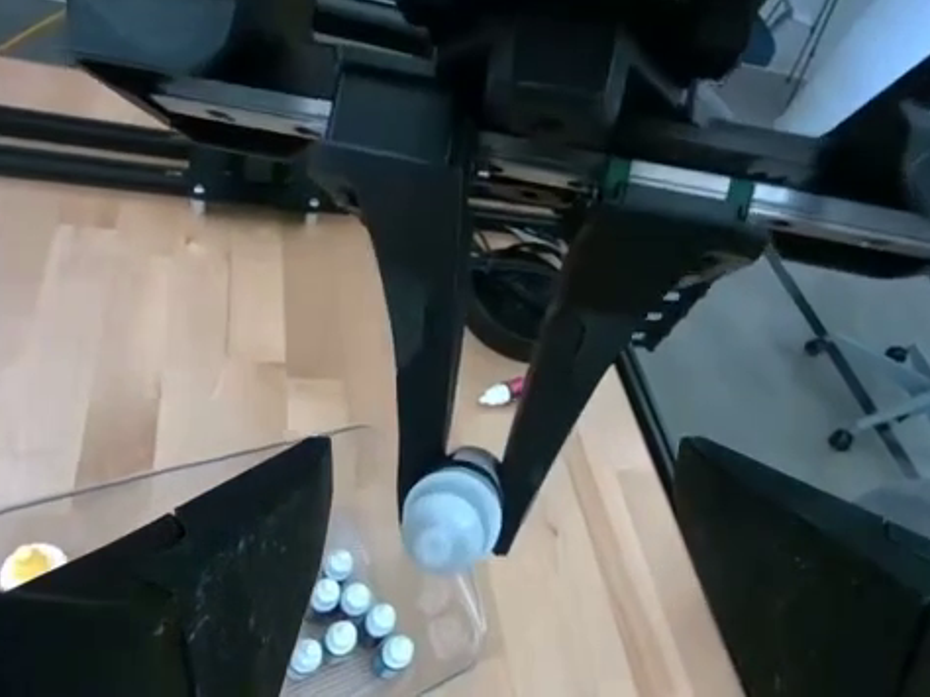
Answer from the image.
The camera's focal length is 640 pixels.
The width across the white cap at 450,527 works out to 0.020 m.
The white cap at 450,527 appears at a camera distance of 0.120 m.
